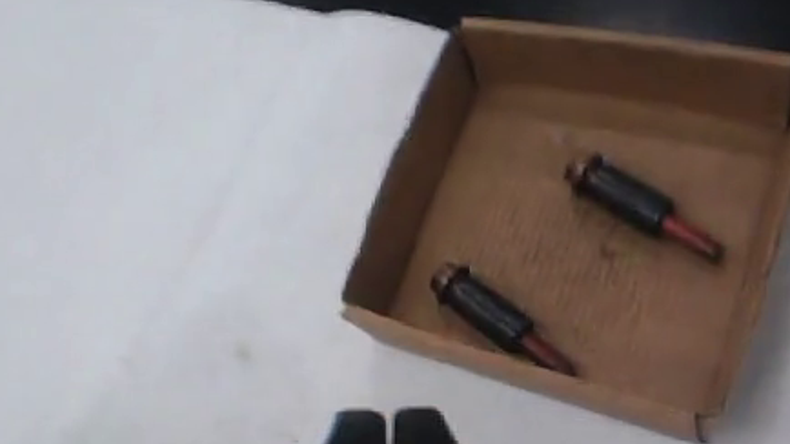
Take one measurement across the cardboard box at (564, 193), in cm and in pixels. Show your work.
Physical size ≈ 16.7 cm
Edge pixels: (401, 142), (773, 258)
Size in pixels = √((773 − 401)² + (258 − 142)²) = 390 px
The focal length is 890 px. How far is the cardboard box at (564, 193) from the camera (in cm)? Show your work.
Distance from the camera = focal length × physical size / size in pixels = 890 × 16.7 / 390 = 38.1 cm
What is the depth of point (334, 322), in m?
0.43
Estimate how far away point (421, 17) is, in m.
0.49
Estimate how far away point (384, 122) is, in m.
0.47
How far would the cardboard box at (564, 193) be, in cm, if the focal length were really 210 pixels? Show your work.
Distance from the camera = focal length × physical size / size in pixels = 210 × 16.7 / 390 = 9.0 cm
